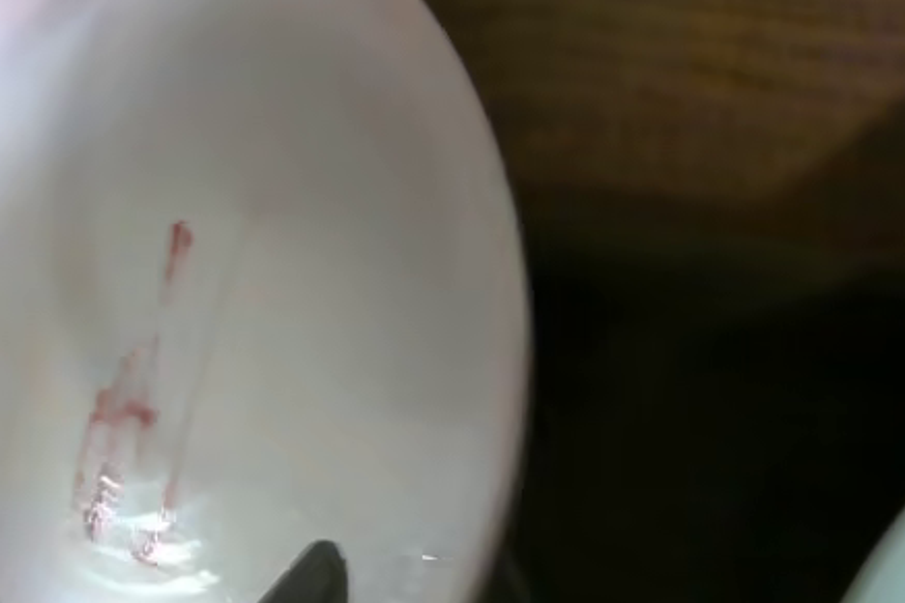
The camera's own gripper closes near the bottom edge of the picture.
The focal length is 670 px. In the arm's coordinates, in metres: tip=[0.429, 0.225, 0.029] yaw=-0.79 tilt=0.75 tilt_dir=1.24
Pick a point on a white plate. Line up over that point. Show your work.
White plate: pixel (98, 106)
Where the gripper would land: (485, 555)
Gap right in the image ≈ -0.082 m
Gap up in the image ≈ 0.096 m
Image right, in the arm's axes = (cos(yaw), sin(yaw)) = (cos(-0.79), sin(-0.79)) = (0.704, -0.710)
Image up, in the arm's axes = (-sin(yaw), cos(yaw)) = (0.710, 0.704)
Move = gap right × image right + gap up × image up = -0.082 × (0.704, -0.710) + 0.096 × (0.710, 0.704) = (0.010, 0.126) m
Goal = tip + move = (0.429, 0.225) + (0.010, 0.126) = (0.439, 0.351) m
Length of the move = √(0.010² + 0.126²) = 0.126 m
Lined up to begin with (within 0.02 m)? 0.126 ≥ 0.02, so no
